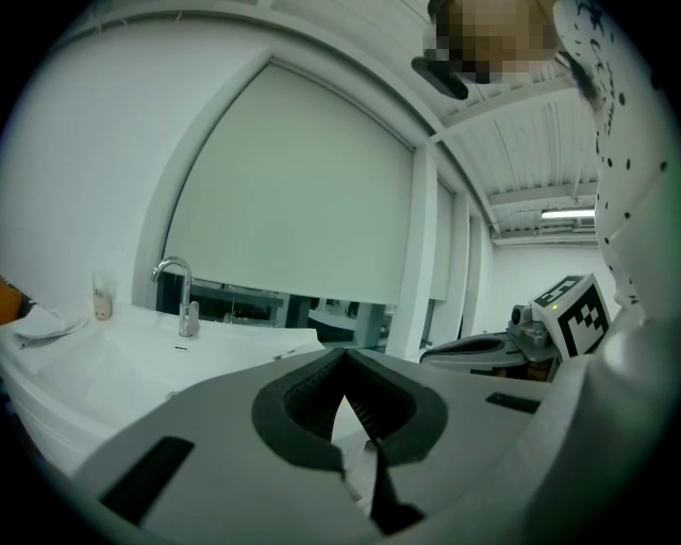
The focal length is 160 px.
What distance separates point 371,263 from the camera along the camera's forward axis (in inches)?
44.27

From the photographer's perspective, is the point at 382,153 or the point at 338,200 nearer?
the point at 338,200

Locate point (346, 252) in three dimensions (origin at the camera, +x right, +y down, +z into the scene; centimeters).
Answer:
(3.6, -11.4, 100.8)

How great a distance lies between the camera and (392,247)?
1.231 metres

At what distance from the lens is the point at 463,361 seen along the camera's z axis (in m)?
0.119

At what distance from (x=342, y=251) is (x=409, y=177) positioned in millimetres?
1079

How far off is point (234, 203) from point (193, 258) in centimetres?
32.2

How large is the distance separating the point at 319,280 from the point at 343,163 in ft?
2.614

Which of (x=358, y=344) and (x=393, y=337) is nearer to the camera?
(x=393, y=337)

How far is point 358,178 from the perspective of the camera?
3.398 feet

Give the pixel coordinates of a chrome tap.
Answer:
[185,318]

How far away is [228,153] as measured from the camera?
61.5 centimetres

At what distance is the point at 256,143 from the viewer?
26.84 inches

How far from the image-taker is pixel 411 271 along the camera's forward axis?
4.157 ft

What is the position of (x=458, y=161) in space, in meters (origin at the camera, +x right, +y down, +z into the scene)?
(1.422, -1.330, 1.467)

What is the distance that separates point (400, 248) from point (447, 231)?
1.051 meters

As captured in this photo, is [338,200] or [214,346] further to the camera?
[338,200]

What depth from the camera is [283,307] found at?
1.342 metres
